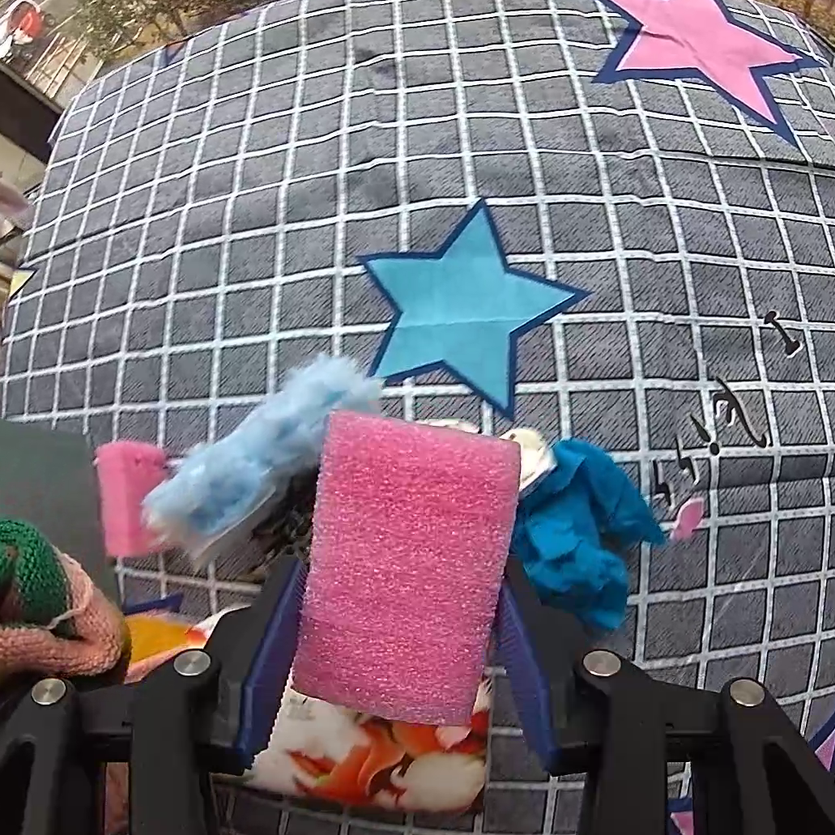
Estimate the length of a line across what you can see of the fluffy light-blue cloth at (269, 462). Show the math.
Physical span ≈ 3.9 cm
Edge pixels: (236, 425), (289, 485)
Span in the image = √((289 − 236)² + (485 − 425)²) = 80 px
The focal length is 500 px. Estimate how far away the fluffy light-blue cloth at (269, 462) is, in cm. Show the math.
Distance from the camera = focal length × physical span ÷ span in the image = 500 × 3.9 ÷ 80 = 24.4 cm
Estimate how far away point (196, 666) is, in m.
0.074
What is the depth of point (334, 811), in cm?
25.4
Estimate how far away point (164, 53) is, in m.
0.362
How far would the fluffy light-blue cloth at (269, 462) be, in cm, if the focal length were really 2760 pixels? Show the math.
Distance from the camera = focal length × physical span ÷ span in the image = 2760 × 3.9 ÷ 80 = 134.6 cm
